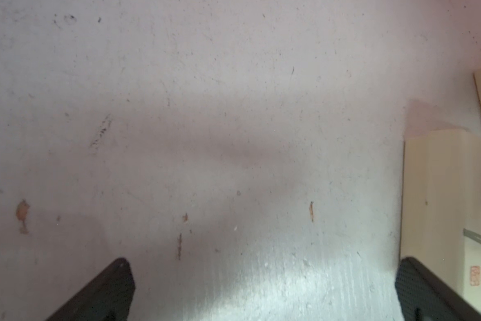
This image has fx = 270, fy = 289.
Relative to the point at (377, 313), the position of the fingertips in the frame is higher.
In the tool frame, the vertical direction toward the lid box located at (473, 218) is down.
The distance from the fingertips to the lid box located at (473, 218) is 123 mm.
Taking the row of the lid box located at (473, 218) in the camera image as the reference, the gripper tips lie below it.
